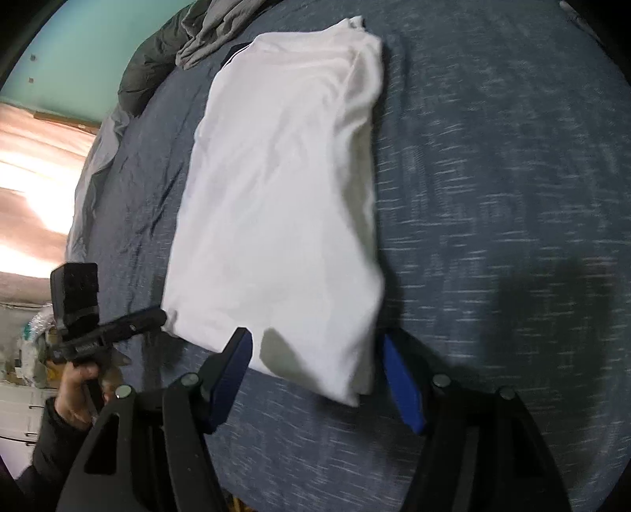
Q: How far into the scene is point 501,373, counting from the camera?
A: The camera is 2.8 inches from point 501,373.
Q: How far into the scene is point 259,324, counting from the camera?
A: The camera is 5.6 inches from point 259,324.
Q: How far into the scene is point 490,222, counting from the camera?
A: The camera is 3.3 inches from point 490,222.
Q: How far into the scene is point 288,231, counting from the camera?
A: The camera is 5.4 inches from point 288,231.
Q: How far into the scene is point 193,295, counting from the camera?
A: The camera is 7.4 inches from point 193,295.
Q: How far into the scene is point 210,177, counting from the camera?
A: The camera is 7.9 inches from point 210,177.
